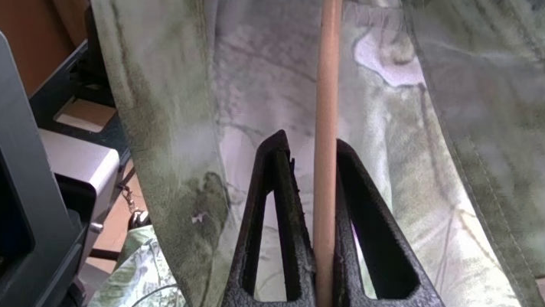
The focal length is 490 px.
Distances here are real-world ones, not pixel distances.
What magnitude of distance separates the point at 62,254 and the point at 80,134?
0.162 m

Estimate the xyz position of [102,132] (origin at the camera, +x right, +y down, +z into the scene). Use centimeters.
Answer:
(-19.9, -2.5, 57.6)

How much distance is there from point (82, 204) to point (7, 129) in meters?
0.187

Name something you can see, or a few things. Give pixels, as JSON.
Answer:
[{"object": "hanger", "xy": [327, 43]}]

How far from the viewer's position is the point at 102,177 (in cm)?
51.3

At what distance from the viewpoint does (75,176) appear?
0.505 m

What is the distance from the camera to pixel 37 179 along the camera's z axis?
38.4 centimetres

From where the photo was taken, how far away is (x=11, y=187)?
1.158 feet

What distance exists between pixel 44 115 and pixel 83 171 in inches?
4.79

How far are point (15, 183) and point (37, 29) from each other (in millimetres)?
1694

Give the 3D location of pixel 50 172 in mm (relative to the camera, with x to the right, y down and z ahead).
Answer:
(-183, 16, 400)

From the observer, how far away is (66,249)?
0.462 metres

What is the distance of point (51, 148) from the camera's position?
1.737 feet

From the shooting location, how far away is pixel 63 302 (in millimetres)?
480

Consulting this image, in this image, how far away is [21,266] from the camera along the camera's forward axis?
394mm
